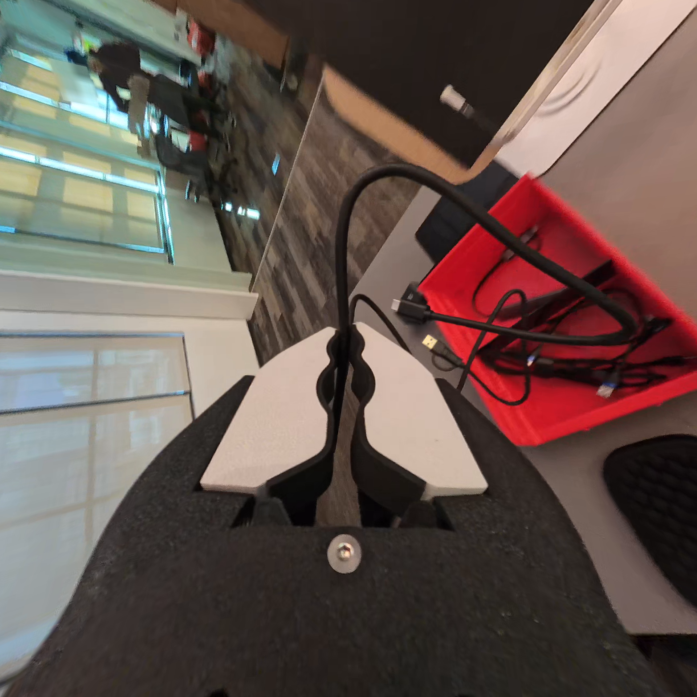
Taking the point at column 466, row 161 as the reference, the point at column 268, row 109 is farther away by 2.69 m.
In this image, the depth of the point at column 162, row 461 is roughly 0.07 m.
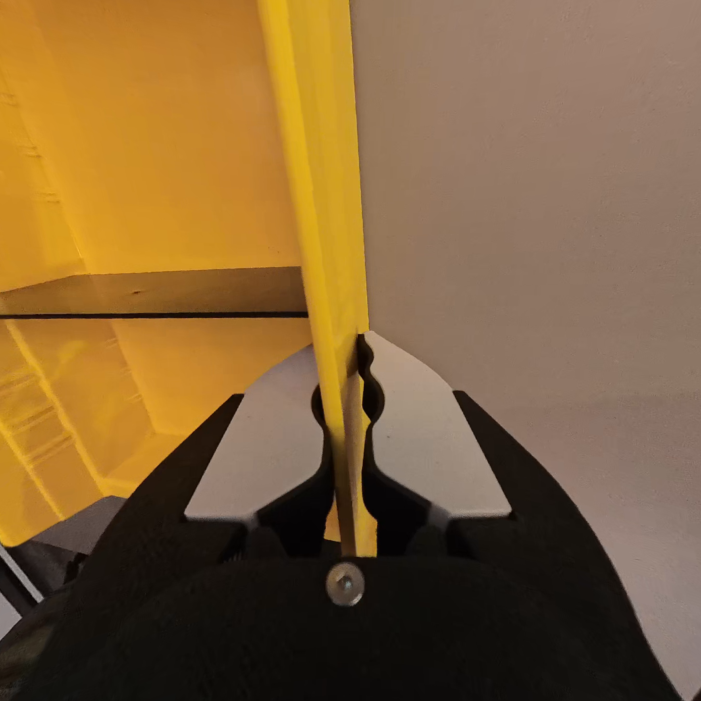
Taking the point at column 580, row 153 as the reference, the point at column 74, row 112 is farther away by 0.04 m.
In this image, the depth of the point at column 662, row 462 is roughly 0.17 m.
